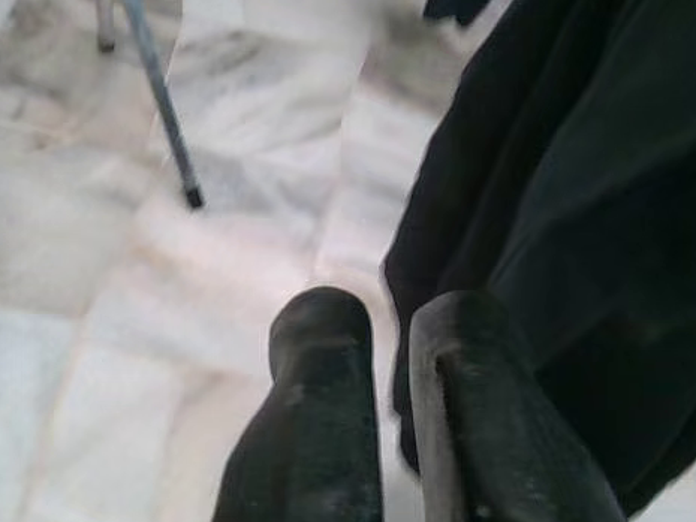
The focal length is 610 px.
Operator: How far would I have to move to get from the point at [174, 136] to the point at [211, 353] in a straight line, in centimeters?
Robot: 29.4 centimeters
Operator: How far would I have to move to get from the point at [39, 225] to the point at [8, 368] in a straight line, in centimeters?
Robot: 21.2 centimeters
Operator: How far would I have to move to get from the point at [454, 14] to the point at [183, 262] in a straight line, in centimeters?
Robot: 61.4 centimeters
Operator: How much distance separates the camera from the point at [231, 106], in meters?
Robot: 0.998 meters
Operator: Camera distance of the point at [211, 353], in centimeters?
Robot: 76.3 centimeters
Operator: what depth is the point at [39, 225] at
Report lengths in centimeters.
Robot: 83.5 centimeters
